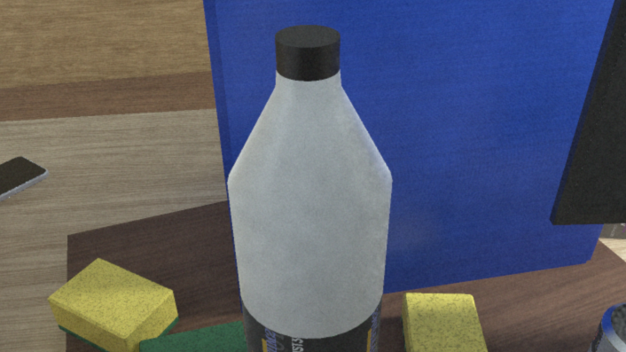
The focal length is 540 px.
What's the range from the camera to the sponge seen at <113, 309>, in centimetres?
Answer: about 46.9 cm
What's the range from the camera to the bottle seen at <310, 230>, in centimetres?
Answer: about 25.7 cm
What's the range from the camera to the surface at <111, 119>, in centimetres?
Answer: about 84.2 cm
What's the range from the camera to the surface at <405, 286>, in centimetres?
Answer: about 53.5 cm
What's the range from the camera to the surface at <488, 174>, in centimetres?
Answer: about 47.4 cm
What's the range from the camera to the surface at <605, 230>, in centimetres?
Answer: about 59.3 cm
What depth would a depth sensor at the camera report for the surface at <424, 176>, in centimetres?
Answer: about 46.2 cm
